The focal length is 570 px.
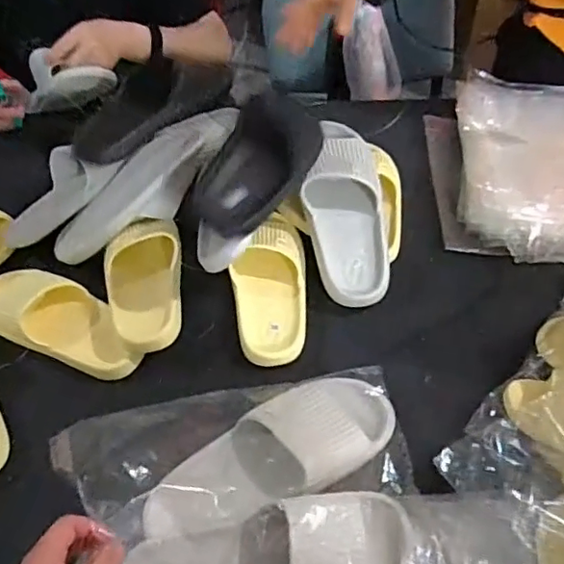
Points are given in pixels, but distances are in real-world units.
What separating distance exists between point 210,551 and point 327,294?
34.8 centimetres

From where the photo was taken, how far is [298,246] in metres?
0.781

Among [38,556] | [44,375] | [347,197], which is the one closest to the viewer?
[38,556]

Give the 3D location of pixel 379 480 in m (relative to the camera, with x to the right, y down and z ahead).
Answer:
(0.105, 0.214, 0.608)

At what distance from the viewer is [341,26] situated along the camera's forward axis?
74.8cm

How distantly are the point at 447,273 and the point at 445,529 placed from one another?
1.082 feet

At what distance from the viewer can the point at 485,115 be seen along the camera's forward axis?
2.873 feet

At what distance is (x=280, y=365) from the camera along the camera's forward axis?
703mm

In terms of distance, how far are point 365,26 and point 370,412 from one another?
1.064 m

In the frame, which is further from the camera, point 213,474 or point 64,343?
point 64,343

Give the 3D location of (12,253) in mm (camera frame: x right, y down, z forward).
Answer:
(-388, -41, 813)

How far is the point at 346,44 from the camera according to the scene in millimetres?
1384

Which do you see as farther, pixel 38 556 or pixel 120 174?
pixel 120 174

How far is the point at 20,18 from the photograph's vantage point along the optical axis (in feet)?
3.431

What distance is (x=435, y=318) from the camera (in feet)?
2.412

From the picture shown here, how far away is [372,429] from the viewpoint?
2.049 ft

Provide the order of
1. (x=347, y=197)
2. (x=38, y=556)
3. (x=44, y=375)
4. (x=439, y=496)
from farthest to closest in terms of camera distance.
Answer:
(x=347, y=197) → (x=44, y=375) → (x=439, y=496) → (x=38, y=556)

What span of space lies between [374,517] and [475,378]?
22.5cm

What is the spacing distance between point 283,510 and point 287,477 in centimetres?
4.6

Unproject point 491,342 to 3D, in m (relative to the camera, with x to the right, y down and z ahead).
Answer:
(0.261, 0.075, 0.706)

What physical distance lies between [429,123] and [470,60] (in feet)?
4.426

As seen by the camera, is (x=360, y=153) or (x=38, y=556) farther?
(x=360, y=153)

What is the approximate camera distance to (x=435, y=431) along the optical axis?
0.644 metres
